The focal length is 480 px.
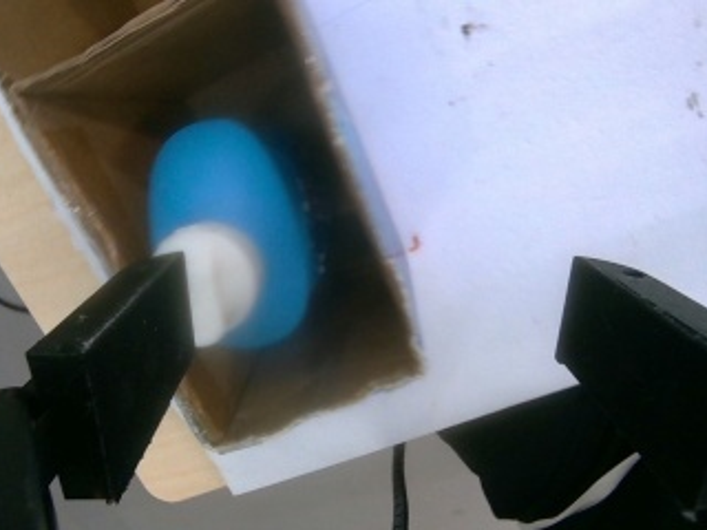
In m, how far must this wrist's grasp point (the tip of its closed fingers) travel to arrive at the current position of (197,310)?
0.042

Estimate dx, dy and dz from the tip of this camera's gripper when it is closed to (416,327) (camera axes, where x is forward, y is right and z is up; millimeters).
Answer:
(60, 19, -15)

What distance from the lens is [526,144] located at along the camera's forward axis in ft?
1.015

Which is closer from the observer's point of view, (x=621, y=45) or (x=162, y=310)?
(x=162, y=310)

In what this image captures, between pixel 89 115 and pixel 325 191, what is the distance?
0.154 meters

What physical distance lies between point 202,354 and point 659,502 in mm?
427

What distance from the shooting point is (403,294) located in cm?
17.1

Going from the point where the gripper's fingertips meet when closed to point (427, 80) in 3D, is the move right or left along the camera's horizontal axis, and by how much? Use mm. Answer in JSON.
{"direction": "right", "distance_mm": 42}

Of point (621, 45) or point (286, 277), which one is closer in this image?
point (286, 277)

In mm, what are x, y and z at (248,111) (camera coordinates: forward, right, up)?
(304, -68, 99)

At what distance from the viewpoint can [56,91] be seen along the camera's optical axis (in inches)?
6.60

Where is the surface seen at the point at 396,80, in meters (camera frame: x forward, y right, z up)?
(0.301, 0.026, 0.115)

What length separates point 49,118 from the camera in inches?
6.48

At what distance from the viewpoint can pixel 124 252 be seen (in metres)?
0.179

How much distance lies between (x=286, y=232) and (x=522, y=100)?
0.207 metres

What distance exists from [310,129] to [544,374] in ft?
0.789

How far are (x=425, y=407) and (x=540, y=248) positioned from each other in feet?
0.471

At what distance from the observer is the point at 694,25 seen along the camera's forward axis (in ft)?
0.945

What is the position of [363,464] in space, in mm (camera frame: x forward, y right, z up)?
(1194, 22, -498)

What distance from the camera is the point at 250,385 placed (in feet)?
0.769

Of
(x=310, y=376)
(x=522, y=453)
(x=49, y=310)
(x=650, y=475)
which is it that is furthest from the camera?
(x=522, y=453)

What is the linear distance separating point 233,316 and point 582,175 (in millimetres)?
266

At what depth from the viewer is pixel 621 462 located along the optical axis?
1.507 feet

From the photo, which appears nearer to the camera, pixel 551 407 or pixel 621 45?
pixel 621 45

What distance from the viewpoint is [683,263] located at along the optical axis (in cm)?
32.9

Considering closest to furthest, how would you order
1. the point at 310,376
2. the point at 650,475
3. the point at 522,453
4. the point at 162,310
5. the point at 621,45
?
the point at 162,310 → the point at 310,376 → the point at 621,45 → the point at 650,475 → the point at 522,453

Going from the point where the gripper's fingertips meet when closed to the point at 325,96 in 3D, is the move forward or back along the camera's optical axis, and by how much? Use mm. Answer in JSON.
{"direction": "forward", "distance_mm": 38}
